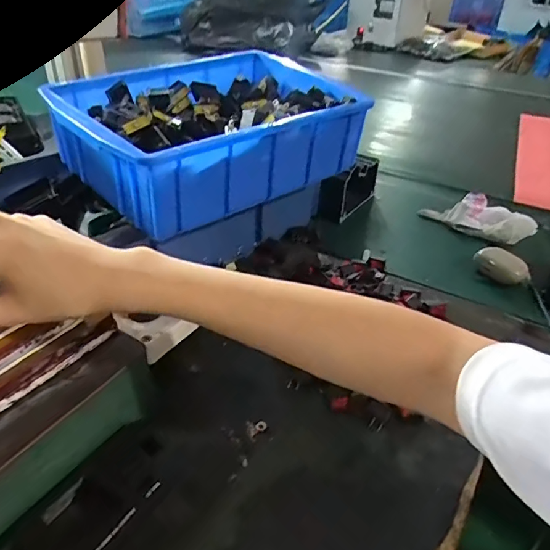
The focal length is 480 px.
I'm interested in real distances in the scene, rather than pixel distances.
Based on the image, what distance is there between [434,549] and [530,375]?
0.141 metres

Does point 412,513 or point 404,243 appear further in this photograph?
point 404,243

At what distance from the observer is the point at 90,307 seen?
0.292 meters

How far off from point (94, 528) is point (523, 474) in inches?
10.07

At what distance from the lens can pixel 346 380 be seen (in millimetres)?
318

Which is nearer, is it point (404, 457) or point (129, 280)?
point (129, 280)

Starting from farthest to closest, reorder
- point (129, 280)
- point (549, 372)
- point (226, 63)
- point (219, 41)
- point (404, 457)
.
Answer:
point (219, 41) → point (226, 63) → point (404, 457) → point (129, 280) → point (549, 372)

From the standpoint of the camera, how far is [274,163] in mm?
469

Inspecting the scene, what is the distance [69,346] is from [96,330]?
2.2 cm

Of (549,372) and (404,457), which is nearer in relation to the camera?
(549,372)

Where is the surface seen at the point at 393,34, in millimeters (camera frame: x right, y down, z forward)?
(373, -755, 1509)

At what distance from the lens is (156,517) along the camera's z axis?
31.2cm

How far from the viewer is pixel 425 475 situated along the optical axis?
14.17 inches

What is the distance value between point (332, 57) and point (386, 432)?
144.1 cm

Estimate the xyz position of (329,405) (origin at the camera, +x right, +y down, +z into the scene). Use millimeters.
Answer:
(45, 108, 396)

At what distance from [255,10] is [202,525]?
1.440 meters

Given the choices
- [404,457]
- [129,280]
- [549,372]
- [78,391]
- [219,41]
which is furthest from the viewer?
[219,41]

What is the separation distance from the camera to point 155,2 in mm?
1584

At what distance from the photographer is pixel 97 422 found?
35.4cm

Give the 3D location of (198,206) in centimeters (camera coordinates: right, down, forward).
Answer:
(-6.8, -6.2, 43.1)

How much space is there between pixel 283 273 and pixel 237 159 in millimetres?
183

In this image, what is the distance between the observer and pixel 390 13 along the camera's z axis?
1.470m

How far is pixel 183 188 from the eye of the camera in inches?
16.21
